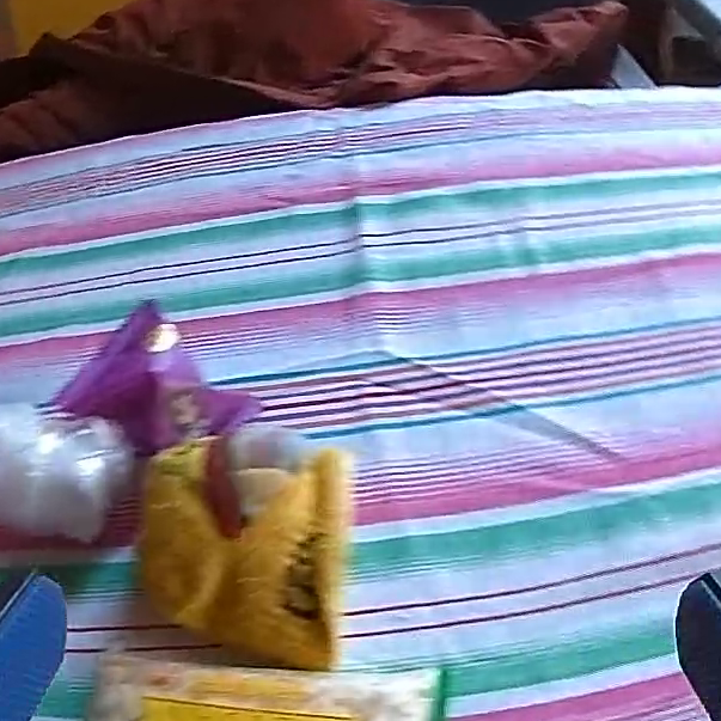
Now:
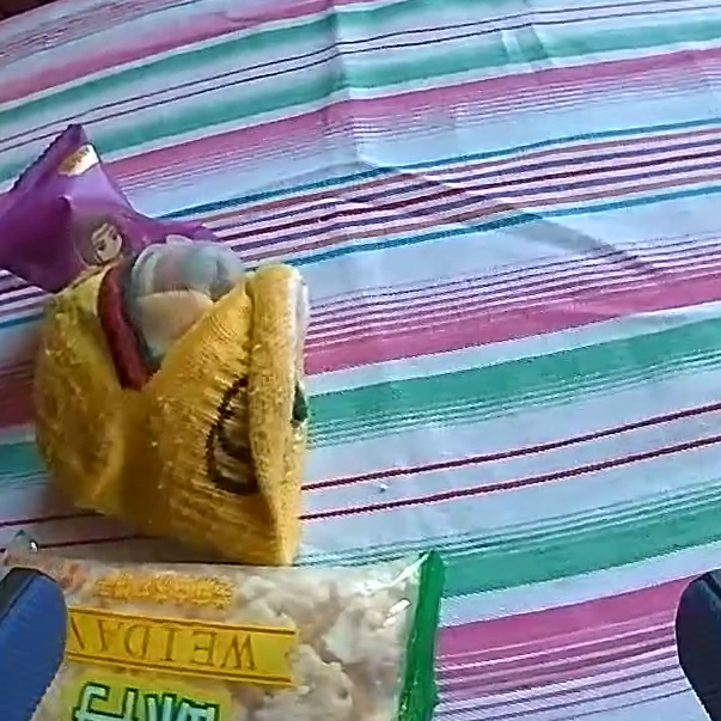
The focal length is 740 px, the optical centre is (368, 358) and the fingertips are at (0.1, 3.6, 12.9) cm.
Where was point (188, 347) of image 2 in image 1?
[272, 511]
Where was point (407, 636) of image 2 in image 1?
out of view
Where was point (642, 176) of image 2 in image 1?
[607, 374]
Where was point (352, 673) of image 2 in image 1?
out of view
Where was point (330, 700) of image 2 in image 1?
out of view
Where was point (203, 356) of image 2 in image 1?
[284, 518]
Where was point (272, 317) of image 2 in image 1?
[331, 491]
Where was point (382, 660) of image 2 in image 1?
out of view
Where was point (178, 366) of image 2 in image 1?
[265, 524]
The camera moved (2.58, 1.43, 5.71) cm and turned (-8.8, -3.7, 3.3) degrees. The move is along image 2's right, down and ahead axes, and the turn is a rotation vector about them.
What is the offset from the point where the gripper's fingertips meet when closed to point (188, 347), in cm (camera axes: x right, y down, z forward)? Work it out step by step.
Same point in image 1: (272, 511)
Lens distortion: small
Corrected for the turn = (272, 511) rotated by (8.8, 3.7, -3.3) degrees = (327, 398)
Shift in x = 327 − 188 = 139 px
Pixels from centre = 327 − 368 = -41 px
Depth = (focal length × move right − pixels from centre × move ahead) ÷ shift = (740 × 2.58 − (-41) × 5.71) ÷ 139 = (1909.2 − (-234.11)) ÷ 139 = 2143.31 ÷ 139 = 15.4 cm
Right of the camera = (x − centre x) × depth ÷ focal length = (188 − 368) × 15.4 ÷ 740 = -3.7 cm
Down from the camera = (y − centre y) × depth ÷ focal length = (347 − 358) × 15.4 ÷ 740 = -0.2 cm
Offset = (right, down, depth) − fingertips = (-3.7, -0.2, 15.4) − (0.1, 3.6, 12.9) = (-3.8, -3.8, 2.5) cm
Would closing now pinch that exact spot? no
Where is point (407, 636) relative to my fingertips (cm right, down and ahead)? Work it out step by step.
Same point in image 1: out of view, so can't triangulate
Estimated depth ≈ 13.3 cm
Right of the camera ≈ 0.7 cm
Down from the camera ≈ 5.3 cm
Offset = (right, down, depth) − fingertips = (0.7, 5.3, 13.3) − (0.1, 3.6, 12.9) = (0.6, 1.7, 0.4) cm
Would closing now pinch that exact spot? maybe
